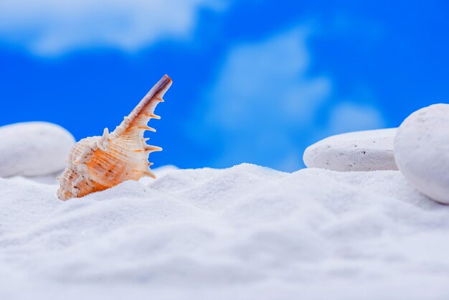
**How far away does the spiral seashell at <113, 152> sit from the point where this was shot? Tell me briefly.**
The spiral seashell at <113, 152> sits about 32.6 centimetres away.

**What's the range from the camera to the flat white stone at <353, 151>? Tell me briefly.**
Somewhere near 34.1 centimetres.

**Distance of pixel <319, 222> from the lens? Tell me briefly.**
Approximately 24.6 centimetres.

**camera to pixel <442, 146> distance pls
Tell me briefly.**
26.5 centimetres, roughly.

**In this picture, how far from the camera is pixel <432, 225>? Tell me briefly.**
About 25.4 centimetres from the camera.

